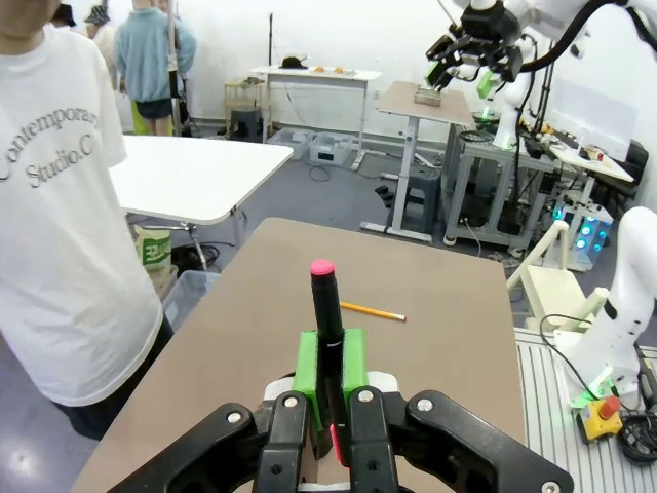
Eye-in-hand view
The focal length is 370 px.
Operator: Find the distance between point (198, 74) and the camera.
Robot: 409.1 centimeters
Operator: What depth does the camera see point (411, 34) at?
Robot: 343.1 centimeters
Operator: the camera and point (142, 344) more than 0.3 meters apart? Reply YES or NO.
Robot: YES
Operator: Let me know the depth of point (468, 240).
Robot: 258.4 centimeters
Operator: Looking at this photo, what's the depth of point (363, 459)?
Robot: 8.3 centimeters
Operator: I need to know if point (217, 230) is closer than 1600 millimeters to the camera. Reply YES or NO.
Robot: NO
